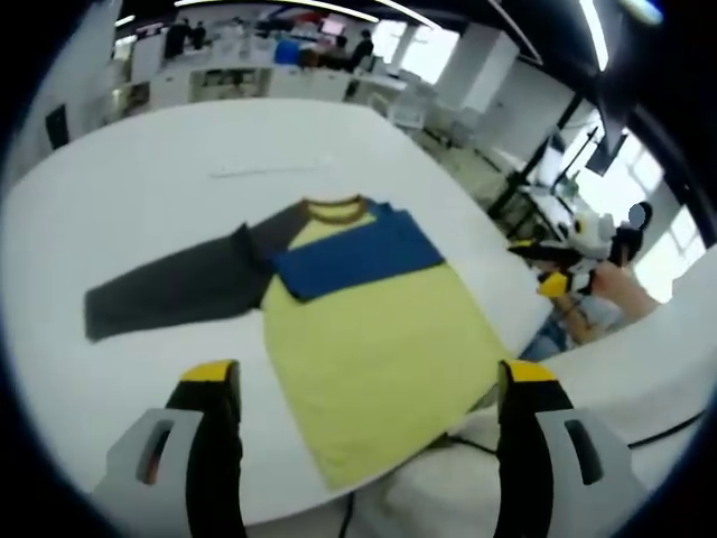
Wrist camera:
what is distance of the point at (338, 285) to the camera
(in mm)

346 mm

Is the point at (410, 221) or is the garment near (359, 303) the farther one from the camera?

the point at (410, 221)

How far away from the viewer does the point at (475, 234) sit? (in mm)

585 mm

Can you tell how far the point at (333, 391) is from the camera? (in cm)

25.0 cm

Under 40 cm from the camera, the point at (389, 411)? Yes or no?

yes

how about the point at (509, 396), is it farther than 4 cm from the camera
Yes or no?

yes

